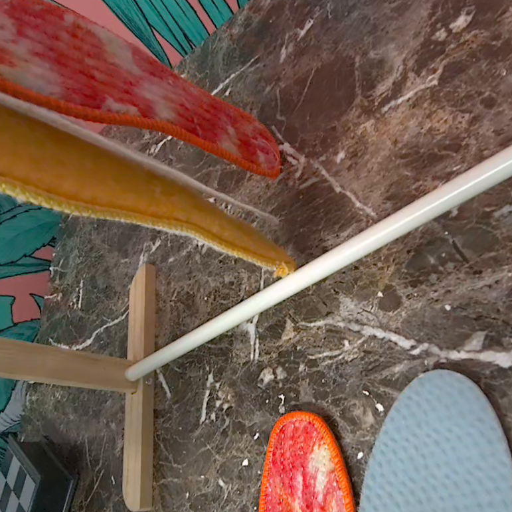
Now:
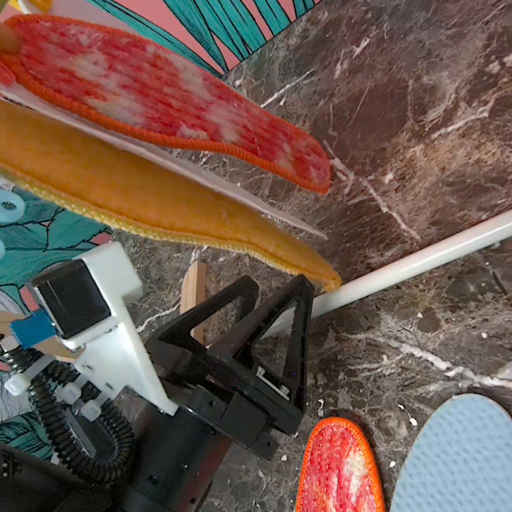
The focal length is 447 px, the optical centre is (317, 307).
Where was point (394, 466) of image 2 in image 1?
[362, 457]
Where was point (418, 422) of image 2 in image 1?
[385, 407]
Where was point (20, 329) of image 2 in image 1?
moved
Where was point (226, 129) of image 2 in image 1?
[159, 106]
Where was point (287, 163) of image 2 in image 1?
[232, 145]
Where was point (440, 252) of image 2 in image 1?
[396, 224]
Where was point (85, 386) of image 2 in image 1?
moved
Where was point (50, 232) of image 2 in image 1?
out of view
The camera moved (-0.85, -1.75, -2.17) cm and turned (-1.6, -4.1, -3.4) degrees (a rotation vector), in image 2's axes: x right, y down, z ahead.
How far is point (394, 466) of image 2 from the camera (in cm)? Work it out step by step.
Same point in image 1: (362, 457)
Lens distortion: small, but non-square pixels can throw off triangulation
Estimated depth ≈ 28.7 cm
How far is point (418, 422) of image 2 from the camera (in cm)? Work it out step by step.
Same point in image 1: (385, 407)
Lens distortion: small, but non-square pixels can throw off triangulation
Estimated depth ≈ 28.2 cm
